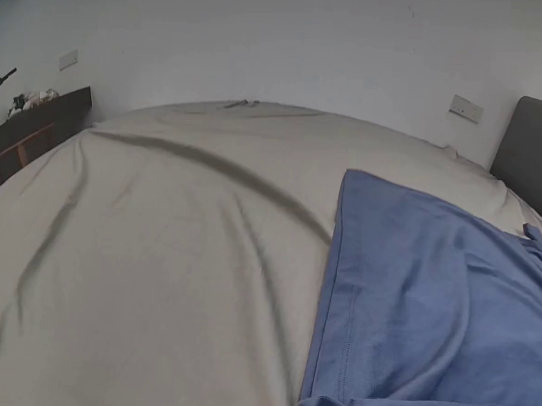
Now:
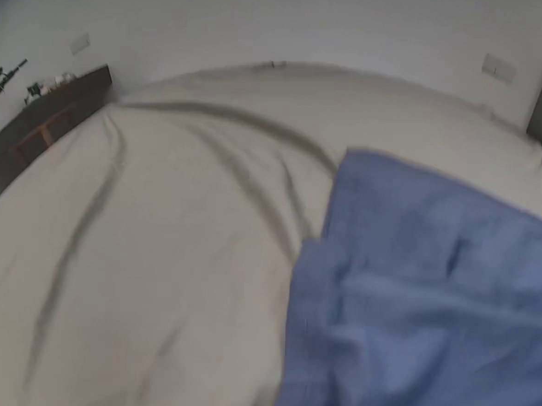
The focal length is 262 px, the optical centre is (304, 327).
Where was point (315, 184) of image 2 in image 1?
[276, 228]
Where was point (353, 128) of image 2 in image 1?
[317, 170]
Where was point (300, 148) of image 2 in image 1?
[260, 191]
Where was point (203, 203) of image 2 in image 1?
[152, 252]
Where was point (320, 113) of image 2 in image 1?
[286, 153]
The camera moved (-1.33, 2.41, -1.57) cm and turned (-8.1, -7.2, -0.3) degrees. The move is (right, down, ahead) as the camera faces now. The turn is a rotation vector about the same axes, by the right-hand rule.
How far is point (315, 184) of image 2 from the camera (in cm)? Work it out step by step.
In image 1: (276, 228)
Lens distortion: too large to triangulate
Depth by eye ≈ 25.2 cm
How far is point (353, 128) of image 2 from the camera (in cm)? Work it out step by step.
In image 1: (317, 170)
Lens distortion: too large to triangulate
Depth by eye ≈ 34.9 cm
